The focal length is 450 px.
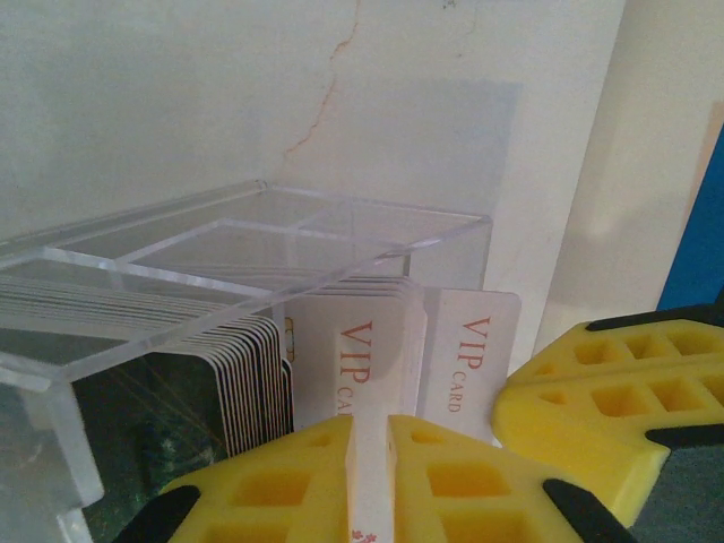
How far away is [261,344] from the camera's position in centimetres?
7.8

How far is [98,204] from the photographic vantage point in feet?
0.316

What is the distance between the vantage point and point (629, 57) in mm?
550

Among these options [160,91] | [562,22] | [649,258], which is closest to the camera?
[160,91]

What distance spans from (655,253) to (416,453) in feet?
2.088

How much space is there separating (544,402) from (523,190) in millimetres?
286

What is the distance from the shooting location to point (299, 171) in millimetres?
144

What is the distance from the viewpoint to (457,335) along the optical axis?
4.15 inches

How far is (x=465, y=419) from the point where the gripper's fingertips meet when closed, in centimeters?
3.6

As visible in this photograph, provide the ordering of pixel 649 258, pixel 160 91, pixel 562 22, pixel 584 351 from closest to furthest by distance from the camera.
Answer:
pixel 160 91, pixel 584 351, pixel 562 22, pixel 649 258

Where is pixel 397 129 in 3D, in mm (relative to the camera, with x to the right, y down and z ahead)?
(14, -59, 184)

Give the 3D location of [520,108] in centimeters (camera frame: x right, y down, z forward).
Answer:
(10.8, -11.1, 30.1)

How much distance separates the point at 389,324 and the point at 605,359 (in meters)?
0.074

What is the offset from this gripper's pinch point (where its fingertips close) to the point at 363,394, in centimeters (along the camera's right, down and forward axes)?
(-0.1, -0.8, 0.3)

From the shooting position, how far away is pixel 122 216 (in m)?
0.101

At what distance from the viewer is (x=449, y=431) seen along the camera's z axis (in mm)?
80

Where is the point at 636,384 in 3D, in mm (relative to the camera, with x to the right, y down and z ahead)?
(67, 28, 108)

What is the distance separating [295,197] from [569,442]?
0.105m

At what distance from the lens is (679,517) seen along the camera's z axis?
0.096 metres

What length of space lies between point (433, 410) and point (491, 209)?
0.741ft

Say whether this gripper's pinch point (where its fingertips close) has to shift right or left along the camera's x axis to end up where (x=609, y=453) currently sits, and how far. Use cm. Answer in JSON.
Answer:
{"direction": "right", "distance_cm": 5.2}

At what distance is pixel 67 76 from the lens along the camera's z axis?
0.085 m

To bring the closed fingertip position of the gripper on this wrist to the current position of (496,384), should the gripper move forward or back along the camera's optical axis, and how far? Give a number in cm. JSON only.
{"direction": "forward", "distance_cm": 2.2}

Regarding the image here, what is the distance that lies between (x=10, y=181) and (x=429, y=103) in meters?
0.163

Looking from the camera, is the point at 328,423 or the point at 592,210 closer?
the point at 328,423

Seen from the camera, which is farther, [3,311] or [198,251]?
[198,251]

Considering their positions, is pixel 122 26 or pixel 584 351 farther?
pixel 584 351
